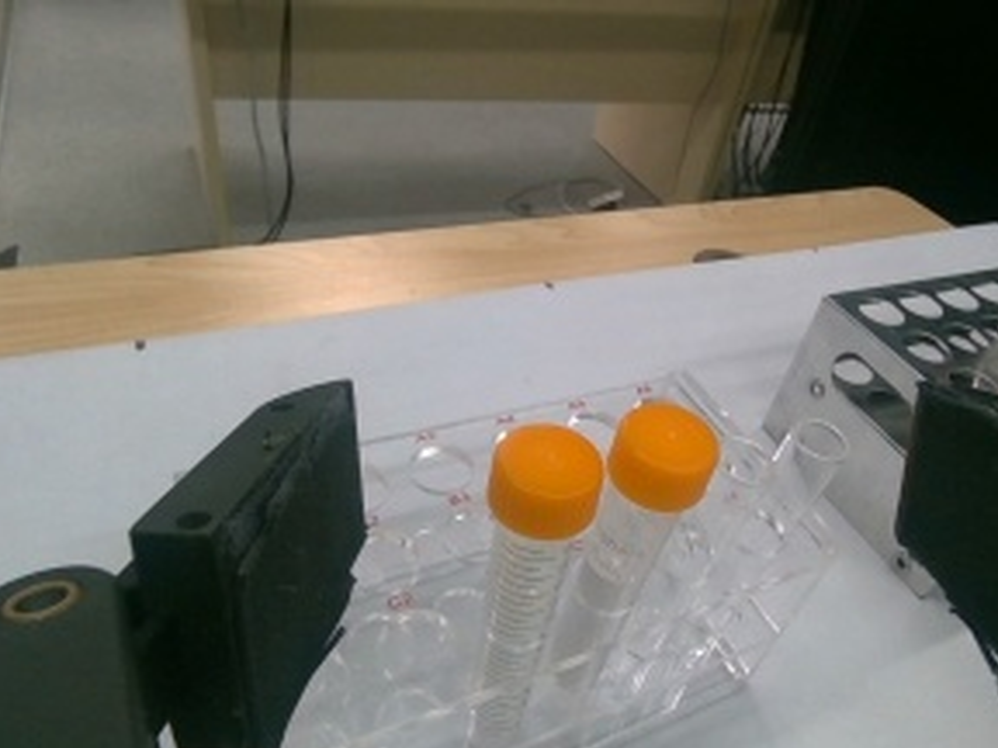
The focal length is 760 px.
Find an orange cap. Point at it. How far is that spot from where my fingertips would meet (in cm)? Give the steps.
Where the fingertips would meet: pixel (620, 429), depth ~ 11.2 cm
Orange cap: pixel (545, 476), depth ~ 13.5 cm
Ahead = object depth - fingertip depth = 13.5 - 11.2 = 2.3 cm
Right of the fingertips ~ -1.1 cm
Down from the fingertips ~ 0.9 cm
Distance = sqrt(ahead**2 + right**2 + down**2) = sqrt(2.3**2 + (-1.1)**2 + 0.9**2) = 2.7 cm
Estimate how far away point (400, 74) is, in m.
1.436
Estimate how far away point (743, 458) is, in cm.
22.2
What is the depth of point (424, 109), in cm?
235.9
